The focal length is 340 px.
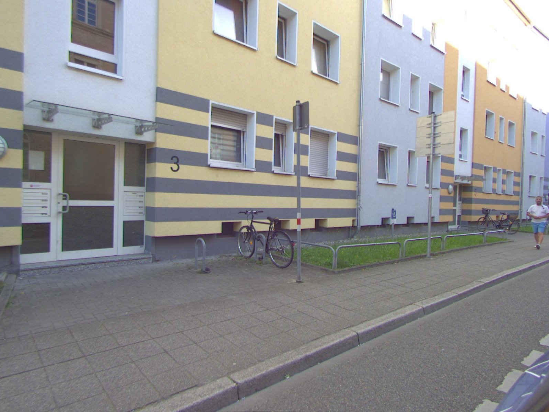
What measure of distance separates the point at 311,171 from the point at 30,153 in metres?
6.78

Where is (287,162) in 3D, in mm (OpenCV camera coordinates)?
(343, -1116, 9184)

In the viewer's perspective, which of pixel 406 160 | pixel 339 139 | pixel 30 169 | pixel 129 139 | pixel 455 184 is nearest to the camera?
pixel 30 169

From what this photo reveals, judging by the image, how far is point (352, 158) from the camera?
1080 centimetres

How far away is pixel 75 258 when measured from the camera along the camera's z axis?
591 cm

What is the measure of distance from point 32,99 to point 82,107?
0.92 m

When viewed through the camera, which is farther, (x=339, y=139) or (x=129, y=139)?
(x=339, y=139)

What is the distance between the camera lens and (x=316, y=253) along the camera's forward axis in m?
7.58

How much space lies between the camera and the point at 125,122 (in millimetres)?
6069

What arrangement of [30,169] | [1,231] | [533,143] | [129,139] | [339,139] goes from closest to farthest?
[1,231], [30,169], [129,139], [339,139], [533,143]

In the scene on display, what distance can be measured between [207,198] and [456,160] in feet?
42.5

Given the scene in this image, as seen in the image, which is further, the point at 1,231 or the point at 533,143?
the point at 533,143

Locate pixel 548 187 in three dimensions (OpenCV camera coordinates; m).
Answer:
(19.00, -1.21, 24.32)

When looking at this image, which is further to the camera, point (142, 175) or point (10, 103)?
point (142, 175)

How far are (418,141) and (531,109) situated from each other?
18.4 meters

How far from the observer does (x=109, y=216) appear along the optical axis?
20.5ft

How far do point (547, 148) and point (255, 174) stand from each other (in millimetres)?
25010

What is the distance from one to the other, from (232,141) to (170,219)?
8.39 ft

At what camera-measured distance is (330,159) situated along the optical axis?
10.4 metres

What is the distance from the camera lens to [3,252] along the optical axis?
197 inches

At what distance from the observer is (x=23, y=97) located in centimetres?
496

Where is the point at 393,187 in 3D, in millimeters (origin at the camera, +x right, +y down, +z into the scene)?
(4237, -620, 12344)

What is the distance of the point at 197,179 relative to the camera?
7.04 m
